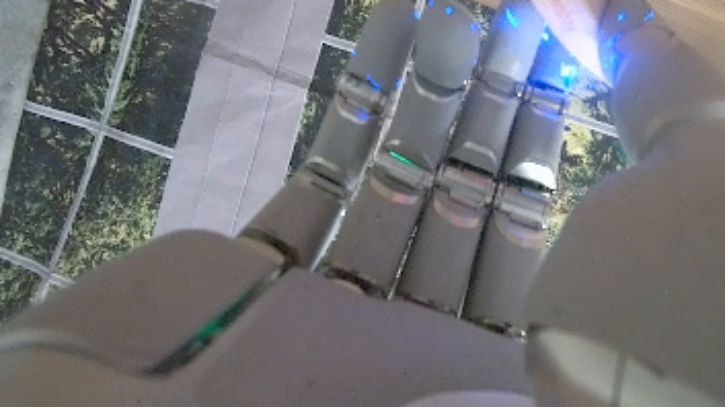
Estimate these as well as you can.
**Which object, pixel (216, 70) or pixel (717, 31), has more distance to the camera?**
Pixel (216, 70).

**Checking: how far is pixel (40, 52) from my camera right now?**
It's about 744 millimetres away.

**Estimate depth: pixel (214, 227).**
Estimated at 678 millimetres.

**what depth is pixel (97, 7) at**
I'd estimate 723 millimetres.

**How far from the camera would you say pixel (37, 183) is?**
It's about 751 millimetres away.

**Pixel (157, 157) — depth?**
Maybe 699 millimetres.

